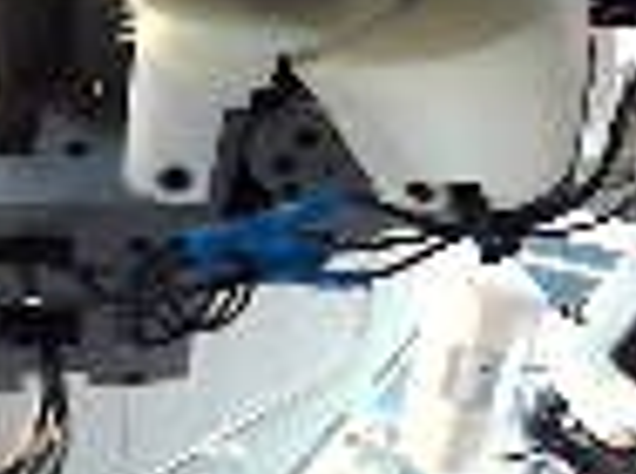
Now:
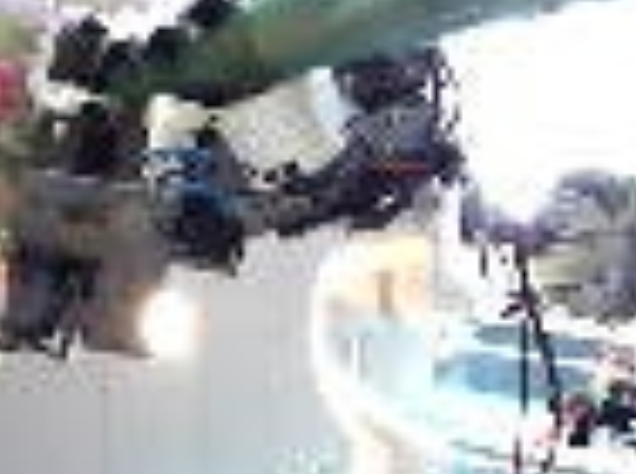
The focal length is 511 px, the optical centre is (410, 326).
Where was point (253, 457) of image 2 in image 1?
[266, 356]
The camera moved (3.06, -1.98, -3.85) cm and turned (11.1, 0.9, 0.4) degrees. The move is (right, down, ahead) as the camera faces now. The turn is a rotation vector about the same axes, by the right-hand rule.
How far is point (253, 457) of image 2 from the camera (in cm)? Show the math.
In image 1: (266, 356)
Lens distortion: too large to triangulate
Depth by eye ≈ 286.0 cm
